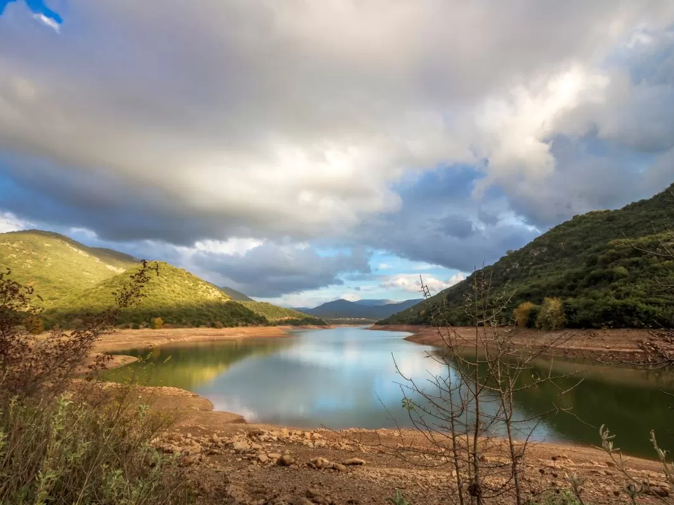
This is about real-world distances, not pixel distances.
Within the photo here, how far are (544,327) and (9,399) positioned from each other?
4461 cm

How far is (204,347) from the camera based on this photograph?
45.8 metres

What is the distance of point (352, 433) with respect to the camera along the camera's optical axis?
463 inches

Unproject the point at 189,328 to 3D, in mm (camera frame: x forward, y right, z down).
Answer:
(68163, -28354, 14640)

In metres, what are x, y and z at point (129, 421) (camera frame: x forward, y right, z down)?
(4.86, -2.84, 2.32)

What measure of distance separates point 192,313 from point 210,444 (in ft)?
242

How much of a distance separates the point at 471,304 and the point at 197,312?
82.5m

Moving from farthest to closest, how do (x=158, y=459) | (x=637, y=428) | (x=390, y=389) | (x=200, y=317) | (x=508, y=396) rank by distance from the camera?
(x=200, y=317) > (x=390, y=389) > (x=637, y=428) > (x=508, y=396) > (x=158, y=459)

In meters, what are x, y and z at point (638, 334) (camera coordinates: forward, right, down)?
(28.59, 23.86, 6.57)

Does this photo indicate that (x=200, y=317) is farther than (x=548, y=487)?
Yes

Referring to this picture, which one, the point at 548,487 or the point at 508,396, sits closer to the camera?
the point at 508,396

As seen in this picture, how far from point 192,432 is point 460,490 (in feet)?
33.5

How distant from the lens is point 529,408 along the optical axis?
16.0m

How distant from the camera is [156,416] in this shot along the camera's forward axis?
525 cm

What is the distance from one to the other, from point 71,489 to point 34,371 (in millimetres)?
4177

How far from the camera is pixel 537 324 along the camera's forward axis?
39475mm

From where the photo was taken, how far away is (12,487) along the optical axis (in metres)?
2.54

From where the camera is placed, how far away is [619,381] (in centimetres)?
2229

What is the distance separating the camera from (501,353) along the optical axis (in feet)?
10.5

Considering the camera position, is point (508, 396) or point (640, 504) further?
point (640, 504)

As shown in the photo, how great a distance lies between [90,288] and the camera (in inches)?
3000

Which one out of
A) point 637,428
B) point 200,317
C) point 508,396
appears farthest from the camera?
point 200,317

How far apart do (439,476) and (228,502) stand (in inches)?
165
